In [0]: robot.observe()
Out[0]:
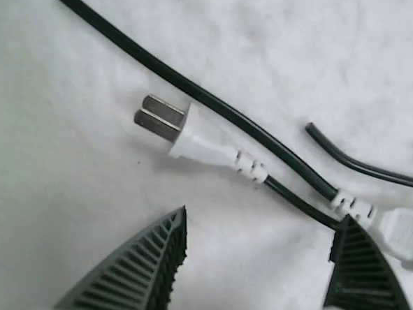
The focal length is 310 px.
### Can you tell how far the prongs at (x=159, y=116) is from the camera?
I'd say 11.7 centimeters.

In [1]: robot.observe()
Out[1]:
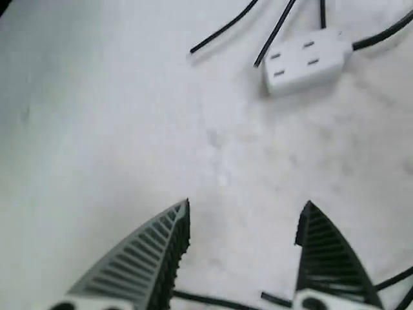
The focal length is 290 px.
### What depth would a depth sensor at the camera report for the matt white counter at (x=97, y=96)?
About 27.7 centimeters.

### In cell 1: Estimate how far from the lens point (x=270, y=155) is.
Depth: 21.6 centimeters.

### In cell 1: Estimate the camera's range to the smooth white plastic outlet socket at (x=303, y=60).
19.3 centimeters from the camera.

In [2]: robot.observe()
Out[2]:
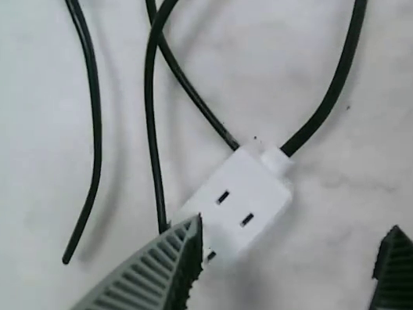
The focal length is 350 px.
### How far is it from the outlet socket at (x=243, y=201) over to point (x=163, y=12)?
~7.3 centimeters

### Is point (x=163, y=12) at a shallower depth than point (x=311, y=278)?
yes

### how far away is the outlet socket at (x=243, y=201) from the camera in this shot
13.0 centimeters from the camera.

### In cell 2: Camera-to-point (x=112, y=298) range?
Its depth is about 8.6 centimeters.

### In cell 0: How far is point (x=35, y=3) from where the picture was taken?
Around 12.3 centimeters.

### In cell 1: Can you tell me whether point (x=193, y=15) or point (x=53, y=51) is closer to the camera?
Should be point (x=193, y=15).

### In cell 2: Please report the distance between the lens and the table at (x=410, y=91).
12.3 centimeters from the camera.

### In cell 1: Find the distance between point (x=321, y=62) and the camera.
Around 19.0 centimeters.

